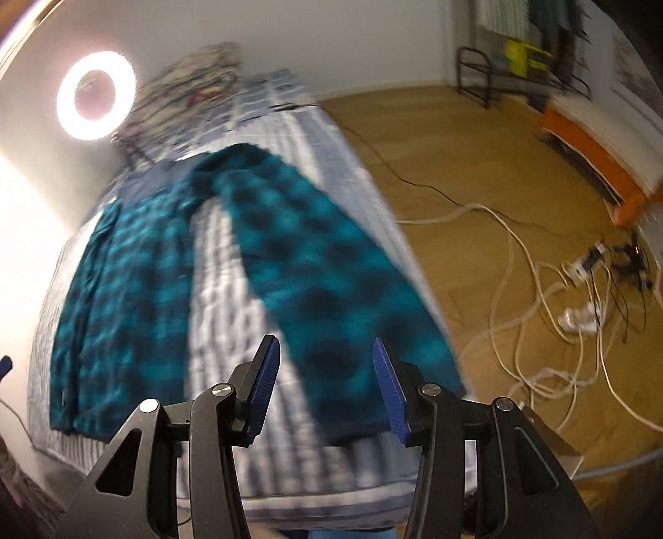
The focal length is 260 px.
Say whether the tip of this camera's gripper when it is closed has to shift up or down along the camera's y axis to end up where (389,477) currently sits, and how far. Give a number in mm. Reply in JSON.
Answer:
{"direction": "down", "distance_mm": 106}

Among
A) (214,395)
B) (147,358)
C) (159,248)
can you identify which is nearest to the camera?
(214,395)

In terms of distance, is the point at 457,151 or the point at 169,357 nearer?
the point at 169,357

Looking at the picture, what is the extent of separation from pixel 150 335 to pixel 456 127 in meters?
1.355

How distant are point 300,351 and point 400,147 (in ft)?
3.199

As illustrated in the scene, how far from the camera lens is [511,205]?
2.095 ft

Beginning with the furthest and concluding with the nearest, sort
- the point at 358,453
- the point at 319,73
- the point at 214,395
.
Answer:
the point at 319,73
the point at 358,453
the point at 214,395

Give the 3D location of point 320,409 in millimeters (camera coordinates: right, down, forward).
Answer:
(-4, 92, 160)

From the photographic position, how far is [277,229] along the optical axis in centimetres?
27.4

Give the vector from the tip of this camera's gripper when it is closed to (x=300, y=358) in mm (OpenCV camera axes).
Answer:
(-20, 22, 49)

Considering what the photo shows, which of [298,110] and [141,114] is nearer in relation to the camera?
[298,110]

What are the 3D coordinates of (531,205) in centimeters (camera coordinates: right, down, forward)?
(68.9, -24.2, 62.2)

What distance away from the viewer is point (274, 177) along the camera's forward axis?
0.337 m

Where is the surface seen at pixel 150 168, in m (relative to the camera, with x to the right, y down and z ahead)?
(-0.476, -0.295, 0.521)

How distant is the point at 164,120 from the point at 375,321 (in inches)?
49.59

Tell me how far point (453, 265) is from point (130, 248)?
2.292ft

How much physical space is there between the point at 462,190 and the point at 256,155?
654 millimetres

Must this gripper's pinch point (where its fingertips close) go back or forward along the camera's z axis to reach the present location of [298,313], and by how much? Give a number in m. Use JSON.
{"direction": "forward", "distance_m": 0.066}

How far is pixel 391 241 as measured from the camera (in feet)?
0.863

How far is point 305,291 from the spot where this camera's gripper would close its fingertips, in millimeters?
88

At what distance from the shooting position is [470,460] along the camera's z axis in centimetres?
12.6

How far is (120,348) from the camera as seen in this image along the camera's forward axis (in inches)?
8.47

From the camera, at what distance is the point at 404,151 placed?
87.8 centimetres

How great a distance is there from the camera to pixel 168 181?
443 millimetres

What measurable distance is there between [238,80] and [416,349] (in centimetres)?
123.9

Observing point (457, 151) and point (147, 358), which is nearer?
point (147, 358)

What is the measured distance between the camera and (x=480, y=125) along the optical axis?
960 millimetres
